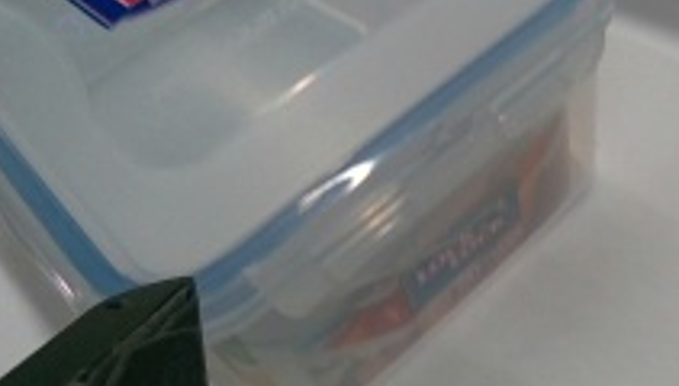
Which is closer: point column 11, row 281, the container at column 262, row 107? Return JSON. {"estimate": "container at column 262, row 107"}
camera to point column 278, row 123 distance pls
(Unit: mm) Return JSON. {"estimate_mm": 142}
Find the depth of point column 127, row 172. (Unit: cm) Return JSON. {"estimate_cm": 14.6}
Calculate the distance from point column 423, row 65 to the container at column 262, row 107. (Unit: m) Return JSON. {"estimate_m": 0.033}
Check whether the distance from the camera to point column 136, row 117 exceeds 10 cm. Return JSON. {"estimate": true}
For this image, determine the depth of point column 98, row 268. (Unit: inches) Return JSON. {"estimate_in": 5.2}
